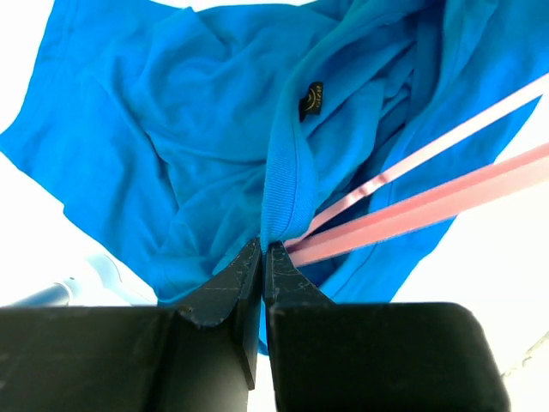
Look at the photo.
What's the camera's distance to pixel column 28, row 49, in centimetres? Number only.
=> 30.1
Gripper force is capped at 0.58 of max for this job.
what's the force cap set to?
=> 0.58 of max
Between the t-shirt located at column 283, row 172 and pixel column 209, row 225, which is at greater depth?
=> pixel column 209, row 225
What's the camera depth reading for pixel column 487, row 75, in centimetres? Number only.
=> 20.9
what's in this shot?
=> A crumpled blue garment with a small dark tag lies on a bright white surface, with pink bars coming in from the right and black gripper fingers at the bottom.
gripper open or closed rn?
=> It's closed, with the fingertips together.
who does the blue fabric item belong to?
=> Can't tell who owns it from the photo.
